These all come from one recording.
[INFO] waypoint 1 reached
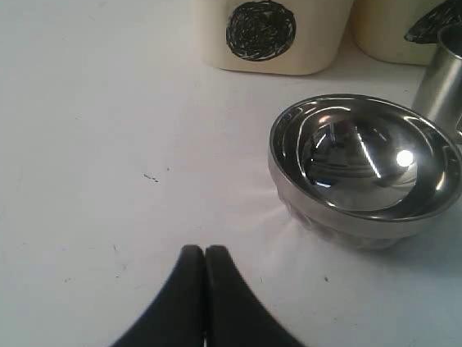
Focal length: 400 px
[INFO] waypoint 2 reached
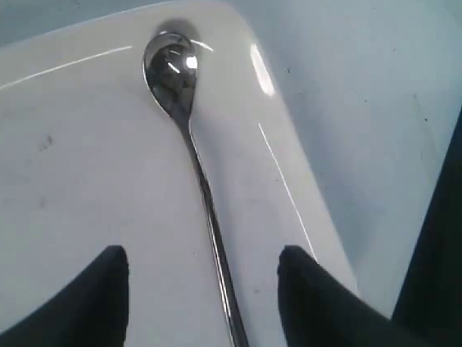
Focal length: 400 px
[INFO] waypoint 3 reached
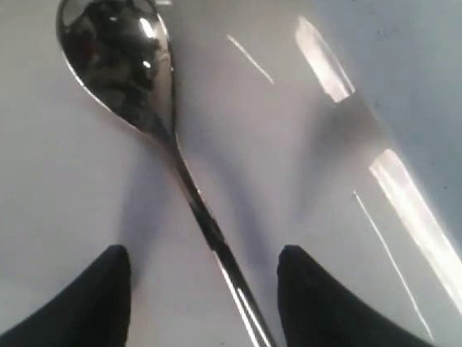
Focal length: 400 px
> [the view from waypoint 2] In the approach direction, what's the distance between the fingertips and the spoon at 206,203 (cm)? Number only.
10.0
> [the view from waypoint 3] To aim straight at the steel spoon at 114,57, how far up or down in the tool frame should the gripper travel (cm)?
up by 6.1
